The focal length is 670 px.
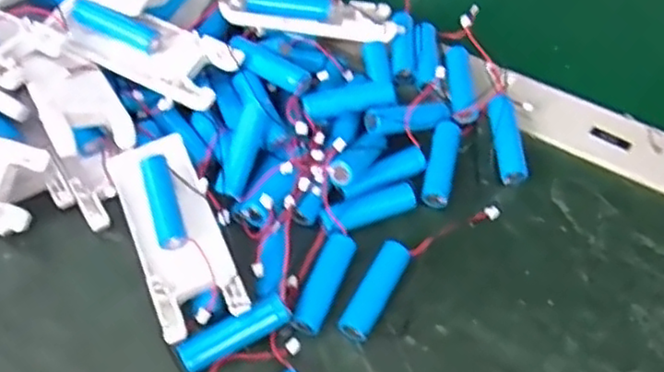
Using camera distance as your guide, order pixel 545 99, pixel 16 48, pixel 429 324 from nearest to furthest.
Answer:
pixel 429 324
pixel 16 48
pixel 545 99

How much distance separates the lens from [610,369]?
0.311 m

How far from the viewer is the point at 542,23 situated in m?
0.616

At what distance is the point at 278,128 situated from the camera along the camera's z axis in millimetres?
347

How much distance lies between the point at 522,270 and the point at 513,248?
13 mm

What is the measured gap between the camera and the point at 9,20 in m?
0.361

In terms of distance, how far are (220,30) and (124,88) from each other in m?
0.065

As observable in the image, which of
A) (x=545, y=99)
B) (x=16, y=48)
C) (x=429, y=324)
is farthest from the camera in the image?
(x=545, y=99)

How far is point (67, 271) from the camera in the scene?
32.3 centimetres

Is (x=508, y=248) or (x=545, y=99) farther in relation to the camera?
(x=545, y=99)

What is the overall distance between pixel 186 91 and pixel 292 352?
0.487 ft

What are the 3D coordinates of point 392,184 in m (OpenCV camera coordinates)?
(0.032, -0.001, 0.352)

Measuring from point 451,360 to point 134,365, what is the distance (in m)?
0.143

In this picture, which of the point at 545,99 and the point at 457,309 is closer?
the point at 457,309

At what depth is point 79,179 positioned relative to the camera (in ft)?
1.152

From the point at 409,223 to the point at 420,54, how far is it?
111 mm

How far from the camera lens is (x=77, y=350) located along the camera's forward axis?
30.1 centimetres

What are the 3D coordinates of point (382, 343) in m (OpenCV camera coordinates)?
(0.023, 0.074, 0.314)

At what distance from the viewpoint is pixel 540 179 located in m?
0.369

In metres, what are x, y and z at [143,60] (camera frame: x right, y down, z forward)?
(-0.102, -0.068, 0.364)

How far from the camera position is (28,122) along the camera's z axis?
35.4 centimetres

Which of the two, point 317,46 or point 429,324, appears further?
point 317,46

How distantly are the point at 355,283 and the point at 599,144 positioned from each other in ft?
0.559
